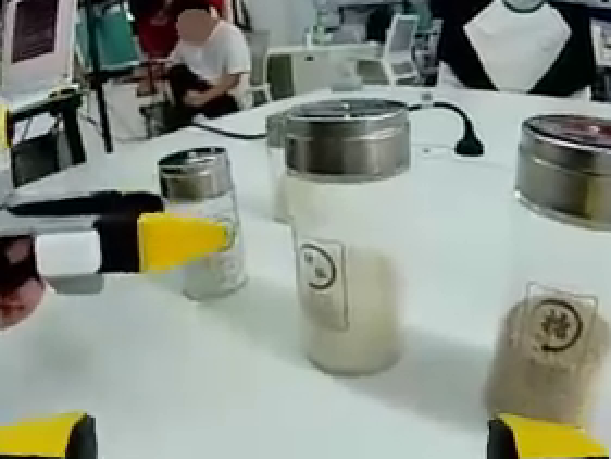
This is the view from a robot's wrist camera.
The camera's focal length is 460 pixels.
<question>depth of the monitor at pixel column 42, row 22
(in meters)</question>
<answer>Close to 0.724 m.</answer>
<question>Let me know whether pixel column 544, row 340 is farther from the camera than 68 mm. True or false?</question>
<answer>True.</answer>
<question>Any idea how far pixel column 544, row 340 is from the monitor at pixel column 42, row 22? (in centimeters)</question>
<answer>About 94.3 cm apart.</answer>
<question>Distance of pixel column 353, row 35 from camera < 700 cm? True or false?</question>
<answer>True.</answer>
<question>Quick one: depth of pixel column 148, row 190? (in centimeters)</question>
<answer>Somewhere near 50.6 cm.</answer>
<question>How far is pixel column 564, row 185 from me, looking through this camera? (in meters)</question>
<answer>Close to 0.121 m.</answer>
